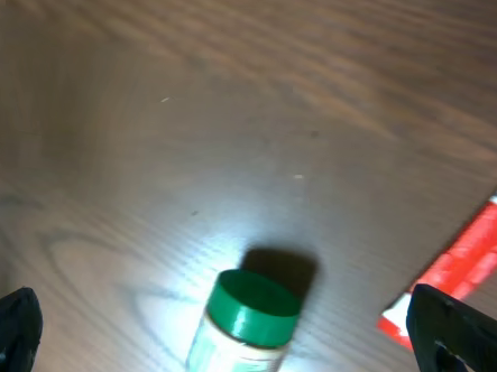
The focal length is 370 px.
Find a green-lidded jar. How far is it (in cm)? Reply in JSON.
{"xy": [249, 318], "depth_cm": 24.2}
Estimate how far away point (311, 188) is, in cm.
28.6
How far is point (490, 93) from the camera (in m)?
0.242
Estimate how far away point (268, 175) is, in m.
0.297
